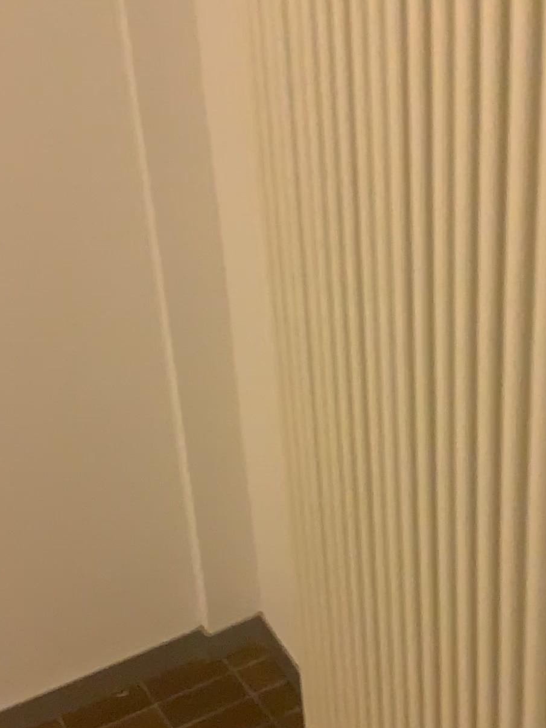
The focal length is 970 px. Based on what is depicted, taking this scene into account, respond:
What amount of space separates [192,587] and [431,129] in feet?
5.24

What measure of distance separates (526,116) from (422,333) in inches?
12.7

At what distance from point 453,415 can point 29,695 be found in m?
1.55

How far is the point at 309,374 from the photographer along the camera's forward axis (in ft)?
4.92

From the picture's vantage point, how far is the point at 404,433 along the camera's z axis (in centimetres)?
124

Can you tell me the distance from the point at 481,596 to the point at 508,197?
0.48 meters

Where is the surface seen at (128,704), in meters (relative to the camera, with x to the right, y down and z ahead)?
(-0.34, 0.81, 2.27)

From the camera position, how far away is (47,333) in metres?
2.02

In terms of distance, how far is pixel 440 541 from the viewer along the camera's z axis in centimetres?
121

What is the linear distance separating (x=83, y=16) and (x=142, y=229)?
0.42 metres

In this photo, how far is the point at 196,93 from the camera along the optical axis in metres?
1.99

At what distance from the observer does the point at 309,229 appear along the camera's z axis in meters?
1.40

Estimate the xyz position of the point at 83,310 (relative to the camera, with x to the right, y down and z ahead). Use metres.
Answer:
(-0.40, -0.11, 2.05)

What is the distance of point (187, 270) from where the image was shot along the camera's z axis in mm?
2124

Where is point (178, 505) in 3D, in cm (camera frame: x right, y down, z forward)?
(-22, 33, 227)

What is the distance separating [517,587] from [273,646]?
1454mm

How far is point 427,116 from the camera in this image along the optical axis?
1033 mm

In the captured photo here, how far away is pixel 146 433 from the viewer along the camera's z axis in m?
2.18
